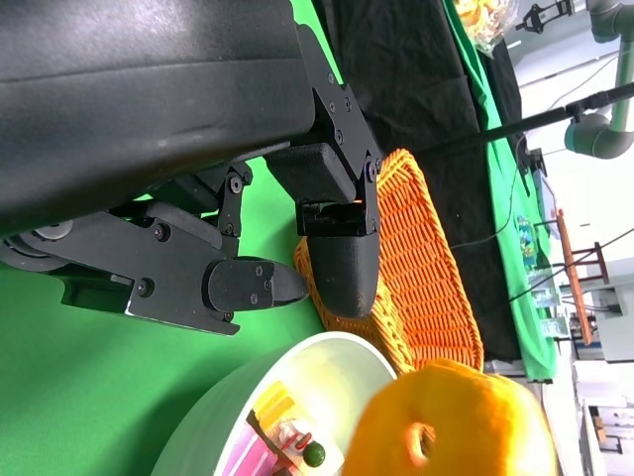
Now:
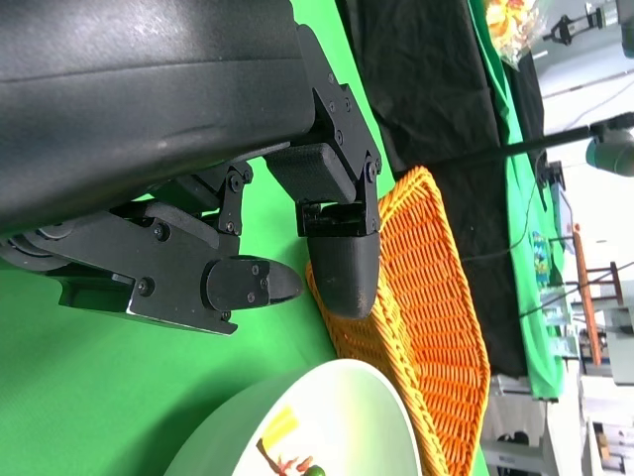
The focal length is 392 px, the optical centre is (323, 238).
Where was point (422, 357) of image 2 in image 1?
[415, 340]
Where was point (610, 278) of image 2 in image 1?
[595, 257]
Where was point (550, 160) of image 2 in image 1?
[530, 147]
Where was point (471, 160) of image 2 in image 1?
[452, 147]
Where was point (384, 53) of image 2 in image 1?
[361, 46]
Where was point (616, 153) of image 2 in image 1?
[593, 136]
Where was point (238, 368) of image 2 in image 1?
[231, 353]
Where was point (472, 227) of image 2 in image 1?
[457, 215]
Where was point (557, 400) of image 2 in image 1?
[551, 381]
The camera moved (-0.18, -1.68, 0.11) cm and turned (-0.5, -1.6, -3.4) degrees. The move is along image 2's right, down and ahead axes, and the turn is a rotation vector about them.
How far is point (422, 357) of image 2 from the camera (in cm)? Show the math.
Match in image 1: (415, 340)
Lens distortion: small
Without the rotation = (415, 340) rotated by (0.5, 1.6, 3.4) degrees = (420, 343)
Parallax in y = 343 − 357 = -14 px
Pixels from centre = 343 − 238 = 105 px
Depth = (focal length × move down − pixels from centre × move ahead) ÷ parallax = (392 × (-1.68) − 105 × 0.11) ÷ (-14) = (-658.56 − 11.55) ÷ (-14) = -670.11 ÷ (-14) = 47.9 cm
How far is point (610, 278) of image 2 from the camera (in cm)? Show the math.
Match in image 1: (595, 257)
Lens distortion: small
Without the rotation = (595, 257) rotated by (0.5, 1.6, 3.4) degrees = (610, 271)
Parallax in y = 271 − 278 = -7 px, too small to triangulate
Depth by eye ≈ 107.6 cm
